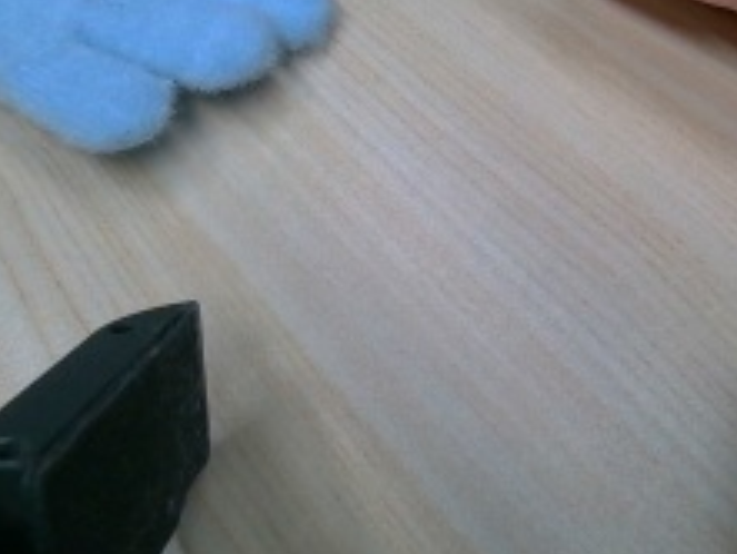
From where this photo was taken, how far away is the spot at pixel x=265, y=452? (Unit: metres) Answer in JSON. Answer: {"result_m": 0.105}
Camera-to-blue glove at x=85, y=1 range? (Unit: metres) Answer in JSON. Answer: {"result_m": 0.138}
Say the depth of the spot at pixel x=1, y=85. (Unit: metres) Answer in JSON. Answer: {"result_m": 0.131}
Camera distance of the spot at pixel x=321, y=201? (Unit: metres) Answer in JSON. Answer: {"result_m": 0.124}
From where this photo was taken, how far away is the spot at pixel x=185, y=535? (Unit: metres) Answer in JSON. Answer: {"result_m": 0.100}
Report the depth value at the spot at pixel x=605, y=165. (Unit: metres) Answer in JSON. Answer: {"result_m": 0.122}
